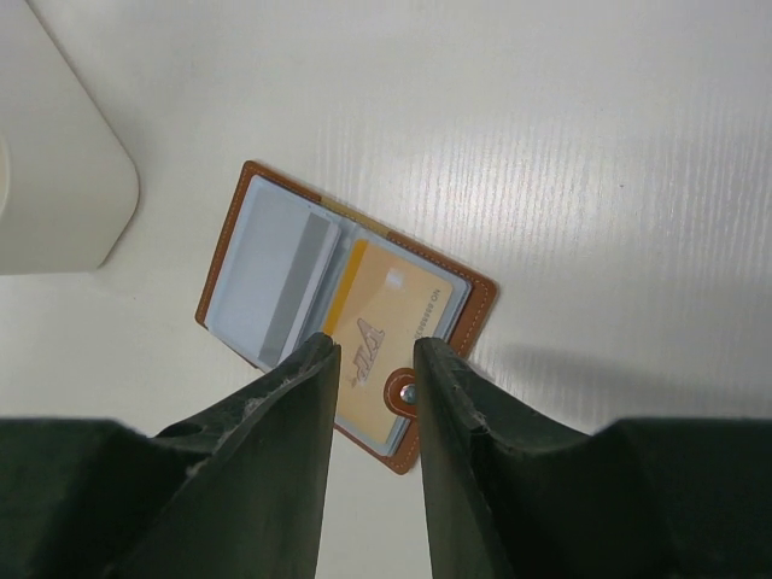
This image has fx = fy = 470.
> The yellow card's position minus the fingertip position, in camera axes x right, y down, z forward, units of mm: what is it?
(5, -12, 69)
